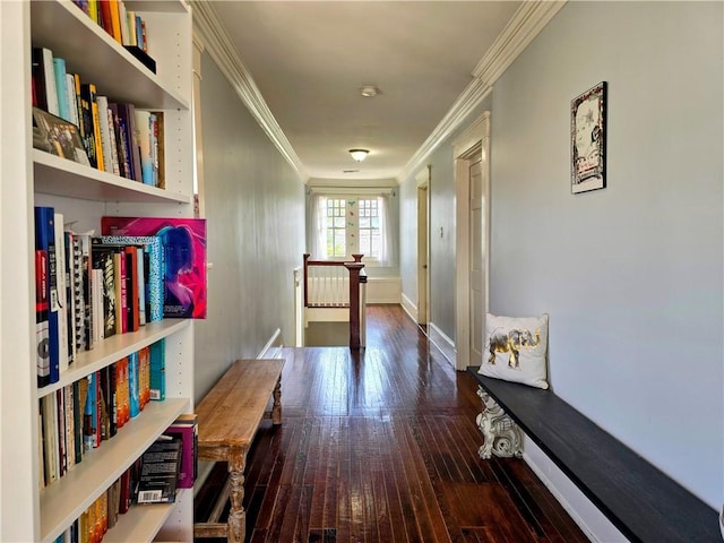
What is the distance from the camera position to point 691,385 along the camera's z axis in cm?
129

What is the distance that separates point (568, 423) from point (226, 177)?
7.52ft

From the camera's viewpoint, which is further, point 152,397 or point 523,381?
point 523,381

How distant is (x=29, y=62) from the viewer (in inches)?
29.0

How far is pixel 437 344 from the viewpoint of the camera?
5.20 m

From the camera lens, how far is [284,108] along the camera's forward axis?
156 inches

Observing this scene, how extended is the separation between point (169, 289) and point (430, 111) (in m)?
3.33

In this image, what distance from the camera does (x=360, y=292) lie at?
5121 millimetres

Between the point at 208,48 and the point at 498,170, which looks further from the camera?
the point at 498,170

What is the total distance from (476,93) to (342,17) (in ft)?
4.79

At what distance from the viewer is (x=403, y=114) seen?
4.19 meters

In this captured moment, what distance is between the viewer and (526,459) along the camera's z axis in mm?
2518

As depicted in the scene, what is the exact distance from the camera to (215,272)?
247 centimetres

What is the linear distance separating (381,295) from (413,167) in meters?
2.95

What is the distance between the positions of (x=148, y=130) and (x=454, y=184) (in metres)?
3.35

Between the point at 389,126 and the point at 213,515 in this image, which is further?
the point at 389,126

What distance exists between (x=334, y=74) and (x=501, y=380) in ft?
7.69

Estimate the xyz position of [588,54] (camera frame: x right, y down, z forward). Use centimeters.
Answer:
(95, -91, 183)

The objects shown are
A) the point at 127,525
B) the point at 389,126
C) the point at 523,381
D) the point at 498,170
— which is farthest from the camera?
the point at 389,126

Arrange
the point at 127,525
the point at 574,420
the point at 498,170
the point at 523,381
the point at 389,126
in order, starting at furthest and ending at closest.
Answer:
1. the point at 389,126
2. the point at 498,170
3. the point at 523,381
4. the point at 574,420
5. the point at 127,525

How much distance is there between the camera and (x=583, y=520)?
192 cm

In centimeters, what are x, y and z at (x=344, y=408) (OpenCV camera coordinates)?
(-13, 104, 330)

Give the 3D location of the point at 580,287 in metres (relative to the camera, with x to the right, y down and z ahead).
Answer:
(0.96, 0.07, 1.92)
